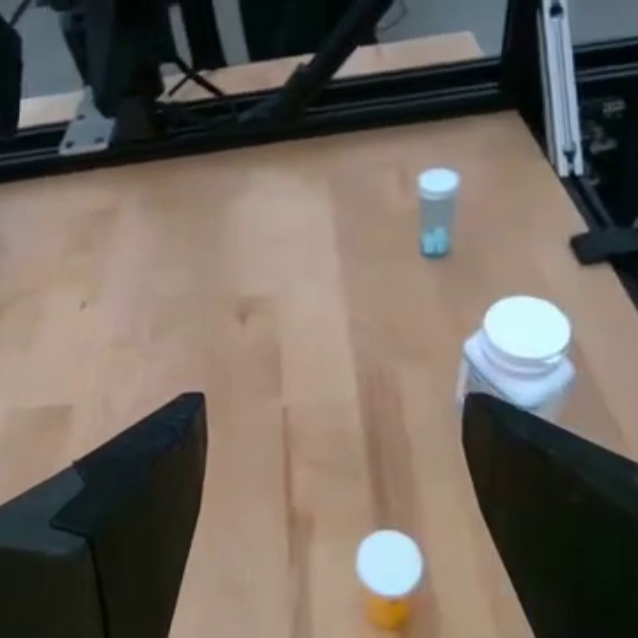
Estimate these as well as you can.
To push the white cap at (390, 560) toward the white bottle at (516, 365), should I put my hand on the left or right side of the white cap at (390, 560), as seen from the camera? Answer: left
If you slide a sheet of paper up over the printed photo from its bottom edge, which of the white cap at (390, 560) or the white bottle at (516, 365) gets hidden first? Answer: the white cap
A person stands opposite the camera, facing it. Is 'reach left from the white bottle at (516, 365)' the right advice for getting the white cap at (390, 560)? Answer: no
